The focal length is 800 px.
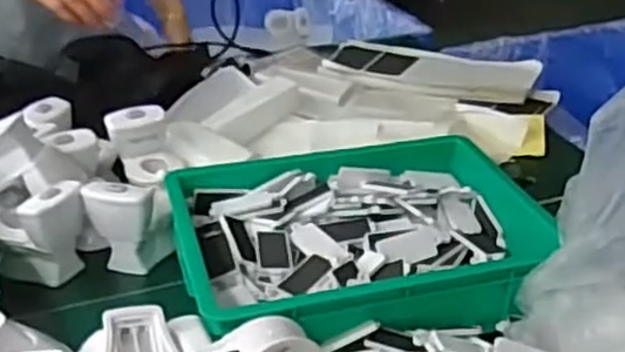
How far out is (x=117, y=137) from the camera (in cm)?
91.2

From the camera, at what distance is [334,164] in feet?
2.859

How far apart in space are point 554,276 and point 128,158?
49.2 cm

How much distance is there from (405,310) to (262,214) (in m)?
0.200

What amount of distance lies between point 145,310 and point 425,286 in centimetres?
23.0

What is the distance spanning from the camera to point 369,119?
1014 millimetres

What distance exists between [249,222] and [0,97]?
36.1cm

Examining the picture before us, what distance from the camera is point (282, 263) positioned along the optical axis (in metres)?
0.749

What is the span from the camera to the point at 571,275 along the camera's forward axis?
649 mm

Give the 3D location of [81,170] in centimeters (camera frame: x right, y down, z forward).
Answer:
(-23.3, -0.4, 83.3)

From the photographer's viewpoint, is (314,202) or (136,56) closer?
(314,202)

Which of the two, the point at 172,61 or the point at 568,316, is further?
the point at 172,61

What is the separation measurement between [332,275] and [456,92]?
49.2 centimetres

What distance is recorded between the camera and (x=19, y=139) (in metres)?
0.788

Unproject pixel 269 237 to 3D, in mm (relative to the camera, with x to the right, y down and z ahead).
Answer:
(-41, 60, 774)

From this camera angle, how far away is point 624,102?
0.606 meters

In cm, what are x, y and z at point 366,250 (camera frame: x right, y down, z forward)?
(5.3, 7.3, 77.5)

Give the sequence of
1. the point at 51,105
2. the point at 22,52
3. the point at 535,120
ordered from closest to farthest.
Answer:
the point at 51,105, the point at 535,120, the point at 22,52

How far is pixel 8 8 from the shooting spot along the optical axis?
1.261 meters

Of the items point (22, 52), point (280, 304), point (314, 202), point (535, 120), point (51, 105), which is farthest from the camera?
point (22, 52)

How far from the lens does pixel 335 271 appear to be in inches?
28.58

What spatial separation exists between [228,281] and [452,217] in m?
0.259

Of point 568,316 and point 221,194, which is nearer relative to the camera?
point 568,316
